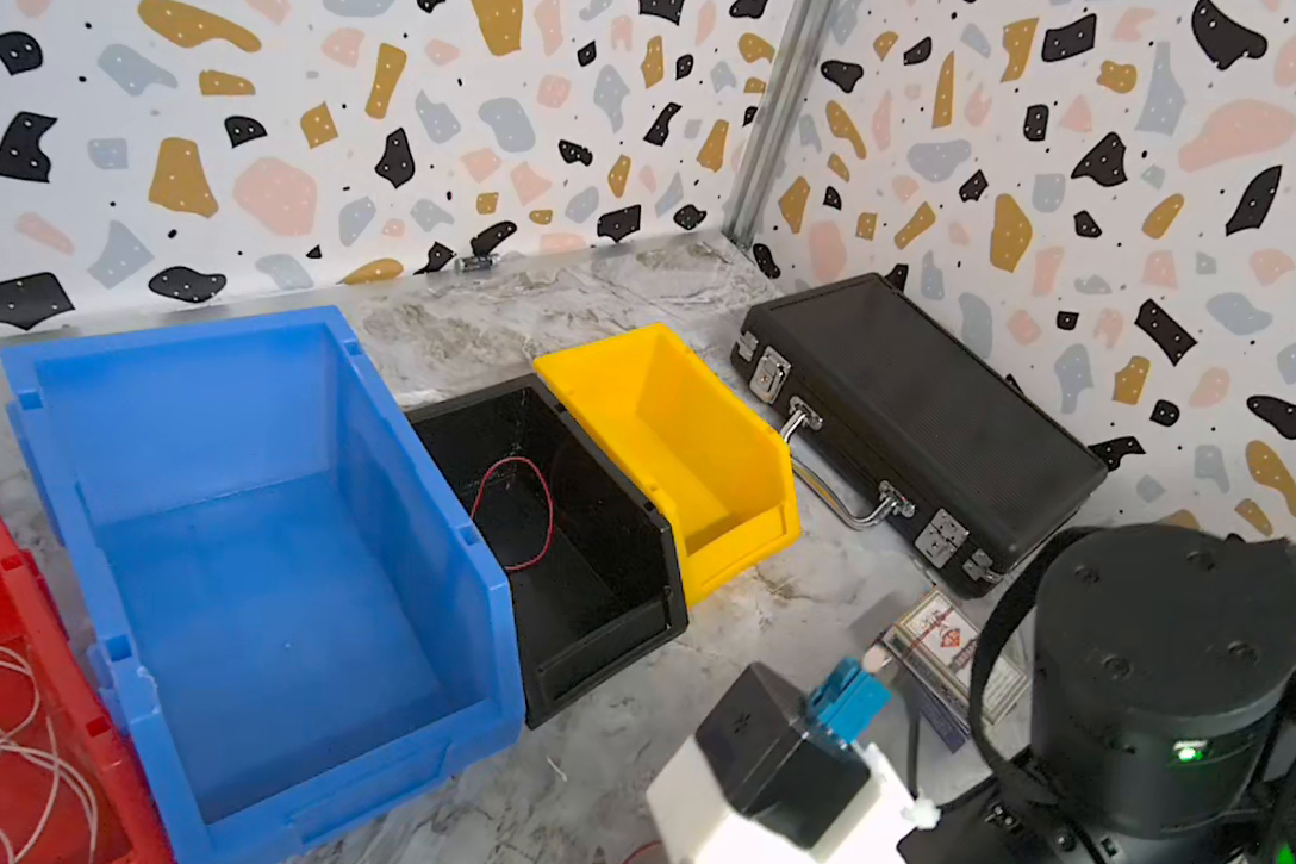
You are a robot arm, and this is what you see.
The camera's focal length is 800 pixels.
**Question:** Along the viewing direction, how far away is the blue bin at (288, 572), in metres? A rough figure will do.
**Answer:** roughly 0.46 metres

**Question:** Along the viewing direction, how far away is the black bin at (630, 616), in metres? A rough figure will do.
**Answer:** roughly 0.46 metres

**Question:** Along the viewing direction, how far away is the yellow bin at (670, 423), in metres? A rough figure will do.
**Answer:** roughly 0.61 metres

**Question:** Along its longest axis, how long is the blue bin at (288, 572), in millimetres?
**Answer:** roughly 246 millimetres

